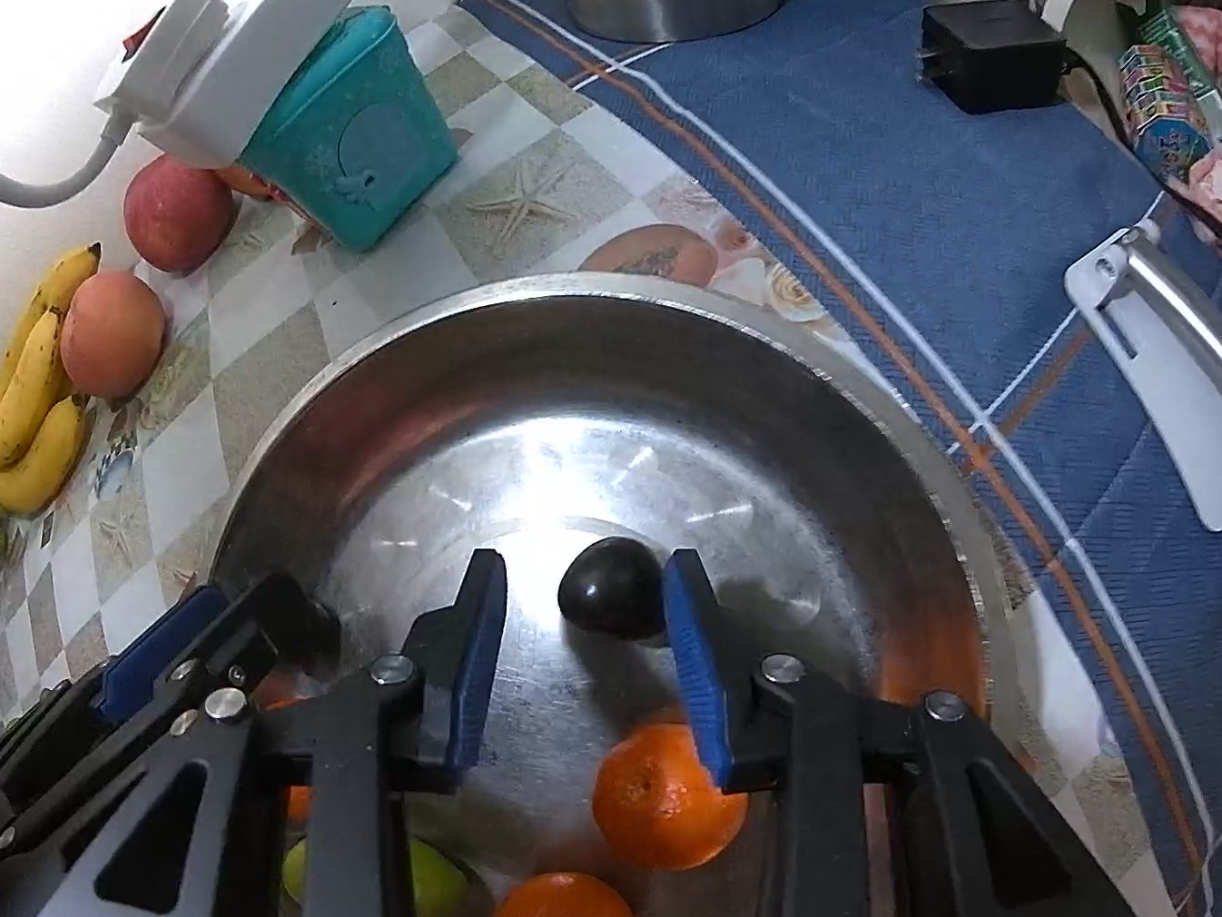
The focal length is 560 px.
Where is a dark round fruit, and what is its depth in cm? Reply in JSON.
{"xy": [610, 591], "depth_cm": 12.9}
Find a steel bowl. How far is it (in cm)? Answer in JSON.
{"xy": [529, 419], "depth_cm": 16.9}
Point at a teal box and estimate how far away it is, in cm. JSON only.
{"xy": [353, 140], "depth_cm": 18.1}
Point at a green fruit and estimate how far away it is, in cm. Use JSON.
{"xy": [438, 886], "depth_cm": 11.1}
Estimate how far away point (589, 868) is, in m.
0.121
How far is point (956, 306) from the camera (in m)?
0.148
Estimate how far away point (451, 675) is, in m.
0.080
